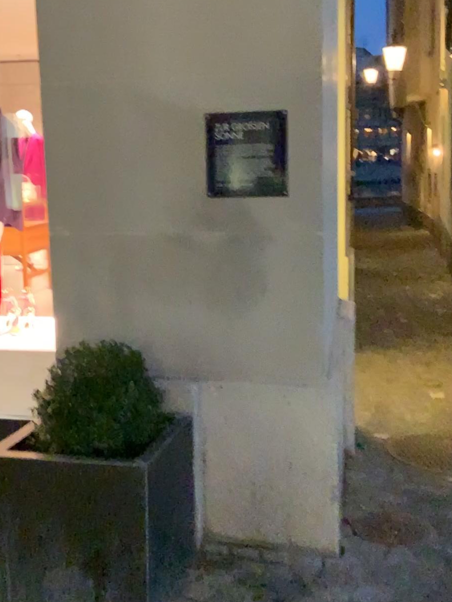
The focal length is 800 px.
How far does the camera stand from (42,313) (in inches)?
162

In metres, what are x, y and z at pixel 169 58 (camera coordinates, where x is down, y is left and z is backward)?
(-0.81, 0.19, -2.63)

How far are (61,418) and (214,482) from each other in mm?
687

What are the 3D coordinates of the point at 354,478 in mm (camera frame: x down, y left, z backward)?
(758, -546, -3445)

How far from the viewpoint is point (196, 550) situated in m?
2.74

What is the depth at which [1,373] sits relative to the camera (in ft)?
12.4

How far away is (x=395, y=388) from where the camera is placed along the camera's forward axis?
16.3ft

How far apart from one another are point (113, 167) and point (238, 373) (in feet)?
2.74

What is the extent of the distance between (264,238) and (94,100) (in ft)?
2.48

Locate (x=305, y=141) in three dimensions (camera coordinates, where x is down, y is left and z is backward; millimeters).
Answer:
(-517, -257, -2561)

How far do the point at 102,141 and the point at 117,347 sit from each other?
719 millimetres

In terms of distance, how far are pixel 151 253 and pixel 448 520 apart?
149cm

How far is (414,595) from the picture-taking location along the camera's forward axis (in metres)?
2.49

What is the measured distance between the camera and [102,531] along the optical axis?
2277 mm

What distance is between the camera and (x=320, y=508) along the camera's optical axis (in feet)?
9.09

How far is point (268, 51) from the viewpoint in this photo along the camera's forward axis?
2.54 metres

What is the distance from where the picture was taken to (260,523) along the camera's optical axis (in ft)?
9.31
